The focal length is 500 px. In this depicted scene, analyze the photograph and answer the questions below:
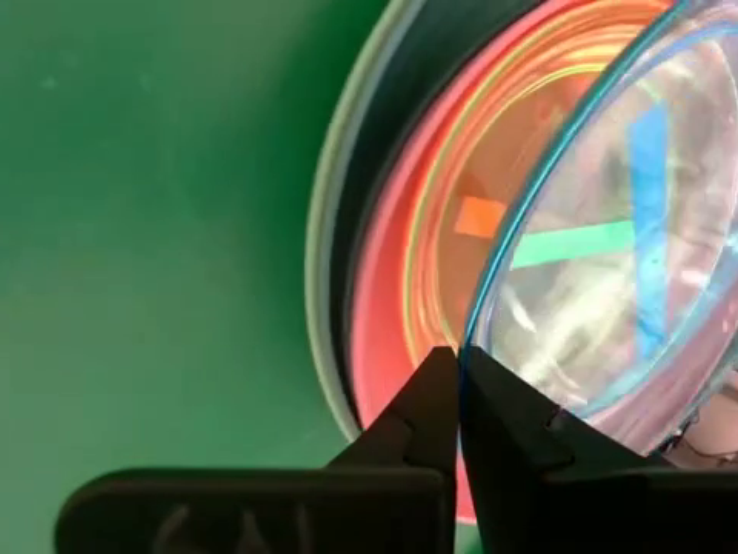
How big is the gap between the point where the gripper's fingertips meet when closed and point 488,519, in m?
0.04

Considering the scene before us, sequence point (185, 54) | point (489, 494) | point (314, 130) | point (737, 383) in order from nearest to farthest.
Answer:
point (489, 494), point (185, 54), point (314, 130), point (737, 383)

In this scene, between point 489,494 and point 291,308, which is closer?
point 489,494

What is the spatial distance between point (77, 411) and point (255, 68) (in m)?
0.12

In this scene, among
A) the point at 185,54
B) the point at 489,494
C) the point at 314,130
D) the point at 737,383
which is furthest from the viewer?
the point at 737,383

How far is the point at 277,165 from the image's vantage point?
0.530 ft

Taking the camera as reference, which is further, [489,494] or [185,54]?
[185,54]

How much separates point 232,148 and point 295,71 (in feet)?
0.10

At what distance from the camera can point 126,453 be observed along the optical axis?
174 millimetres

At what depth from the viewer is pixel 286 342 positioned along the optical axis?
0.610 ft

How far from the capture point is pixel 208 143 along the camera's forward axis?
15.0 centimetres

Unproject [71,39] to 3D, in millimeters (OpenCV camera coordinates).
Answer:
(-73, -59, 129)

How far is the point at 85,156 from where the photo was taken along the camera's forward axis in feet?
0.46

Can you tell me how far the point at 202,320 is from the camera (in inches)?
6.65

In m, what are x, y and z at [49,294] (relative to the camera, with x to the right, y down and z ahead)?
(-0.090, 0.005, 0.147)

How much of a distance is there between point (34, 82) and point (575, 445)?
145 mm

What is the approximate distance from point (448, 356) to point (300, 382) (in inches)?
4.26

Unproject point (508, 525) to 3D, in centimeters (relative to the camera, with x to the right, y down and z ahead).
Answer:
(2.0, 3.5, 6.8)

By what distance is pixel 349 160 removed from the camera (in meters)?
0.12

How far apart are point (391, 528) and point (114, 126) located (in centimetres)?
13.8

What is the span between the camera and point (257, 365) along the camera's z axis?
18.4cm

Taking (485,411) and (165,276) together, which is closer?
(485,411)

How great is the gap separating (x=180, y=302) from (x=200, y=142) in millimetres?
51

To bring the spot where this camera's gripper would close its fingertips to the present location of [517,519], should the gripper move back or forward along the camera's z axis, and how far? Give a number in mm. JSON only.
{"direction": "back", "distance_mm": 43}

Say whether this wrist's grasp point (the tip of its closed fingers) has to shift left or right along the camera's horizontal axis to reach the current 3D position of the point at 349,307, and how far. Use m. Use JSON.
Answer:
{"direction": "left", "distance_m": 0.023}

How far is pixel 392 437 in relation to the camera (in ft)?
0.21

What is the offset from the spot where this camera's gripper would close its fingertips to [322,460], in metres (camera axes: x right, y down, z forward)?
(-0.038, 0.059, 0.106)
